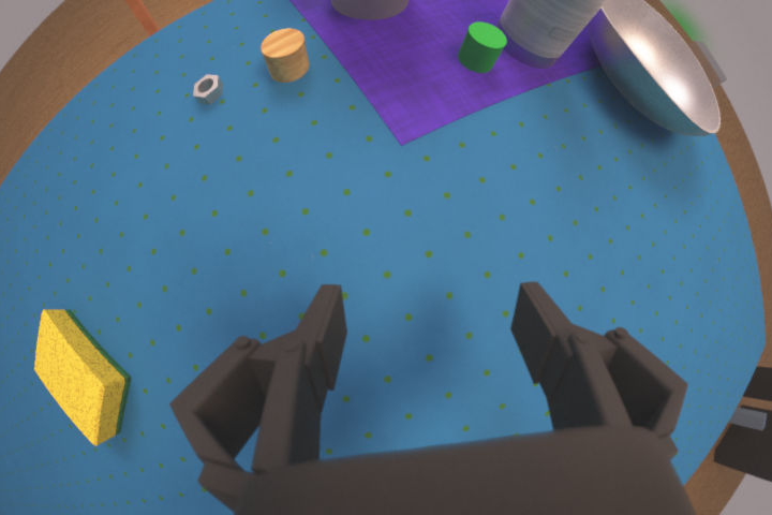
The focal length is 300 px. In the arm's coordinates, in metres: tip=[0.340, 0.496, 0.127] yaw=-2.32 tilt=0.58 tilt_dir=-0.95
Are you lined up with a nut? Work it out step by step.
Nut: pixel (205, 86)
Spot straight below the gripper: (411, 304)
Gap right in the picture ≈ -0.145 m
Gap up in the picture ≈ 0.147 m
Picture right, in the arm's axes = (cos(yaw), sin(yaw)) = (cos(-2.32), sin(-2.32)) = (-0.681, -0.732)
Picture up, in the arm's axes = (-sin(yaw), cos(yaw)) = (0.732, -0.681)
Move = gap right × picture right + gap up × picture up = -0.145 × (-0.681, -0.732) + 0.147 × (0.732, -0.681) = (0.206, 0.006) m
New position = tip + move = (0.340, 0.496) + (0.206, 0.006) = (0.546, 0.502) m
Length of the move = √(0.206² + 0.006²) = 0.206 m
Lined up (within 0.02 m)? 0.206 ≥ 0.02, so no
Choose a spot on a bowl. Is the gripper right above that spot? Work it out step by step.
Bowl: pixel (658, 64)
Spot straight below the gripper: (411, 304)
Gap right in the picture ≈ 0.296 m
Gap up in the picture ≈ 0.252 m
Picture right, in the arm's axes = (cos(yaw), sin(yaw)) = (cos(-2.32), sin(-2.32)) = (-0.681, -0.732)
Picture up, in the arm's axes = (-sin(yaw), cos(yaw)) = (0.732, -0.681)
Move = gap right × picture right + gap up × picture up = 0.296 × (-0.681, -0.732) + 0.252 × (0.732, -0.681) = (-0.017, -0.388) m
New position = tip + move = (0.340, 0.496) + (-0.017, -0.388) = (0.323, 0.108) m
Length of the move = √((-0.017)² + (-0.388)²) = 0.388 m
Lined up (within 0.02 m)? 0.388 ≥ 0.02, so no
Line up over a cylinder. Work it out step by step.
Cylinder: pixel (285, 55)
Spot straight below the gripper: (411, 304)
Gap right in the picture ≈ -0.078 m
Gap up in the picture ≈ 0.146 m
Picture right, in the arm's axes = (cos(yaw), sin(yaw)) = (cos(-2.32), sin(-2.32)) = (-0.681, -0.732)
Picture up, in the arm's axes = (-sin(yaw), cos(yaw)) = (0.732, -0.681)
Move = gap right × picture right + gap up × picture up = -0.078 × (-0.681, -0.732) + 0.146 × (0.732, -0.681) = (0.160, -0.042) m
New position = tip + move = (0.340, 0.496) + (0.160, -0.042) = (0.500, 0.454) m
Length of the move = √(0.160² + (-0.042)²) = 0.165 m
Already lined up (within 0.02 m)? 0.165 ≥ 0.02, so no
